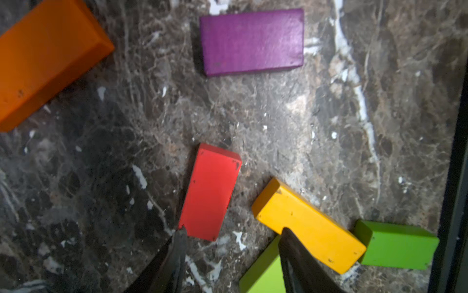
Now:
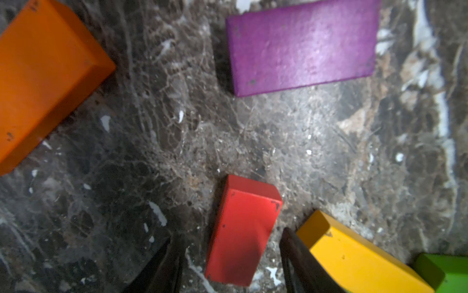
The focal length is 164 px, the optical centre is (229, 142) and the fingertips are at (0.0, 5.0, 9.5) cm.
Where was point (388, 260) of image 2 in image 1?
[326, 217]
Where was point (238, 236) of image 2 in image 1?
[205, 192]
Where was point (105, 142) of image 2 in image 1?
[99, 109]
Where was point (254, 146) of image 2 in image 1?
[222, 120]
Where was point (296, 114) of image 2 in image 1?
[254, 96]
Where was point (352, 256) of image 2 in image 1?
[298, 212]
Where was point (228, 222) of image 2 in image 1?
[197, 178]
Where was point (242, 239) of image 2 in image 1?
[209, 195]
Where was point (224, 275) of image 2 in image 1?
[192, 229]
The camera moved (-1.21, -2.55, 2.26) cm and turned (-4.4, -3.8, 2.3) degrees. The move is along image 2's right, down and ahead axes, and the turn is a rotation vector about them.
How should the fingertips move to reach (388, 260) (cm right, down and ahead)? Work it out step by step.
Same point in image 1: (326, 217)
Lens distortion: small
With the camera's turn undone = (326, 217) rotated by (4.4, 3.8, -2.3) degrees = (341, 201)
Parallax in y = 201 - 260 = -59 px
Pixels from centre = 201 - 142 = 59 px
Depth = (focal length * move down - pixels from centre * move ahead) / parallax = (164 * (-2.55) - 59 * 2.26) / (-59) = (-418.2 - 133.34) / (-59) = -551.54 / (-59) = 9.3 cm
Right of the camera ≈ 9.0 cm
Down from the camera ≈ 6.3 cm
Offset = (right, down, depth) - fingertips = (9.0, 6.3, 9.3) - (0.0, 5.0, 9.5) = (9.0, 1.3, -0.2) cm
Between the fingers? no
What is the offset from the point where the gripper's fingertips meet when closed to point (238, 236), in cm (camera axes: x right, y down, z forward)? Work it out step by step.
Same point in image 1: (205, 192)
Lens distortion: small
With the camera's turn undone = (205, 192) rotated by (4.4, 3.8, -2.3) degrees = (218, 179)
Parallax in y = 179 - 236 = -57 px
Pixels from centre = 179 - 142 = 37 px
Depth = (focal length * move down - pixels from centre * move ahead) / parallax = (164 * (-2.55) - 37 * 2.26) / (-57) = (-418.2 - 83.62) / (-57) = -501.82 / (-57) = 8.8 cm
Right of the camera ≈ 0.5 cm
Down from the camera ≈ 4.7 cm
Offset = (right, down, depth) - fingertips = (0.5, 4.7, 8.8) - (0.0, 5.0, 9.5) = (0.5, -0.3, -0.7) cm
Between the fingers? yes
